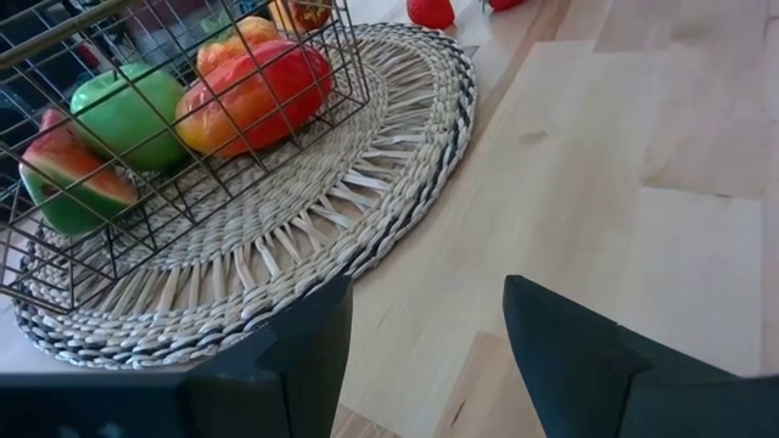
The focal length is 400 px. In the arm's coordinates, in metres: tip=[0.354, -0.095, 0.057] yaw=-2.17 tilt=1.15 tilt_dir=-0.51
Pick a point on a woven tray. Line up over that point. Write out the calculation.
Woven tray: at (314, 224)
Where the gripper would land: (451, 373)
Gap right in the image ~ -0.068 m
Gap up in the image ~ 0.094 m
Image right, in the arm's axes = (cos(yaw), sin(yaw)) = (cos(-2.17), sin(-2.17)) = (-0.564, -0.826)
Image up, in the arm's axes = (-sin(yaw), cos(yaw)) = (0.826, -0.564)
Move = gap right * image right + gap up * image up = -0.068 * (-0.564, -0.826) + 0.094 * (0.826, -0.564) = (0.116, 0.003) m
Target = tip + move = (0.354, -0.095) + (0.116, 0.003) = (0.470, -0.092) m
Distance to move = sqrt(0.116**2 + 0.003**2) = 0.116 m
Lined up before moving (within 0.02 m)? 0.116 >= 0.02, so no
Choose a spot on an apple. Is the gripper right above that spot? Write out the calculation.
Apple: at (123, 121)
Where the gripper would land: (451, 373)
Gap right in the image ~ -0.201 m
Gap up in the image ~ 0.177 m
Image right, in the arm's axes = (cos(yaw), sin(yaw)) = (cos(-2.17), sin(-2.17)) = (-0.564, -0.826)
Image up, in the arm's axes = (-sin(yaw), cos(yaw)) = (0.826, -0.564)
Move = gap right * image right + gap up * image up = -0.201 * (-0.564, -0.826) + 0.177 * (0.826, -0.564) = (0.260, 0.066) m
Target = tip + move = (0.354, -0.095) + (0.260, 0.066) = (0.614, -0.029) m
Distance to move = sqrt(0.260**2 + 0.066**2) = 0.268 m
Lined up (within 0.02 m)? 0.268 >= 0.02, so no
